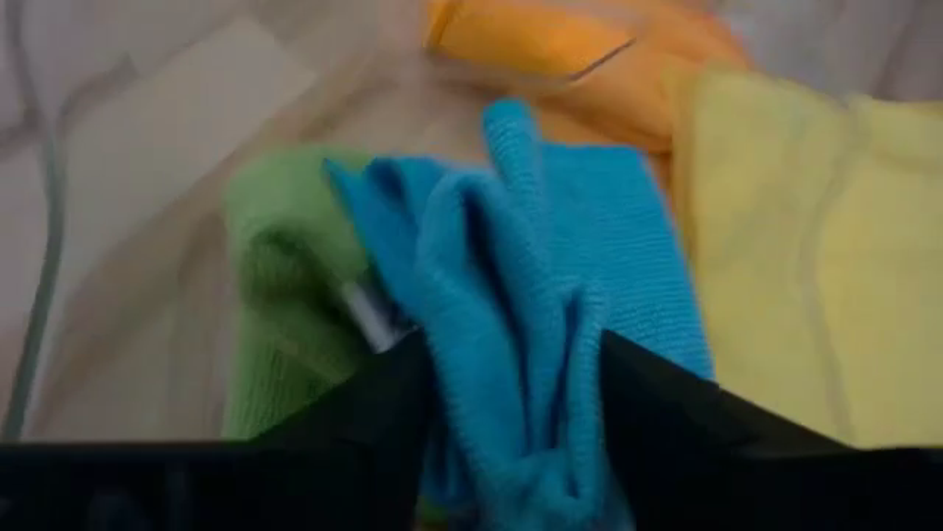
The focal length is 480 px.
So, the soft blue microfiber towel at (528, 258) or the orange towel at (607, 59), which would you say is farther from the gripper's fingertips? orange towel
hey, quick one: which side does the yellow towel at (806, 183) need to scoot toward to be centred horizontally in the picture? left
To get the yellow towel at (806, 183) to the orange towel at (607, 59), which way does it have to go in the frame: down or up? up
